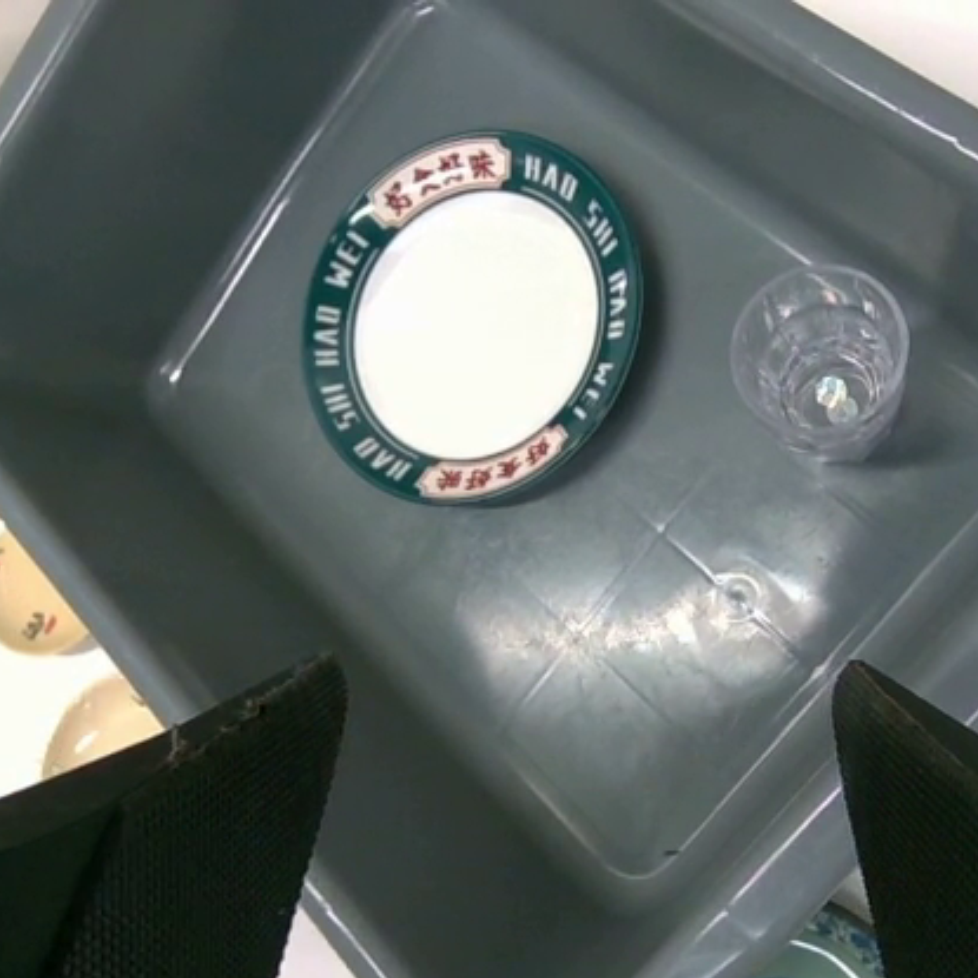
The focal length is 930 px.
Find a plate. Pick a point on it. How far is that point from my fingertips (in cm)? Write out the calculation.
Where the fingertips would meet: pixel (585, 677), depth: about 14.9 cm
Plate: pixel (472, 328), depth: about 49.8 cm
Ahead = object depth - fingertip depth = 49.8 - 14.9 = 34.9 cm
Right of the fingertips: about -7.5 cm
Down from the fingertips: about -14.3 cm
Straight-line distance = sqrt(ahead^2 + right^2 + down^2) = sqrt(34.9^2 + (-7.5)^2 + (-14.3)^2) = 38.5 cm
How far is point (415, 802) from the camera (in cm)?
42.9
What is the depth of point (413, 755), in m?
0.460
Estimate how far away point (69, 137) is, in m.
0.464
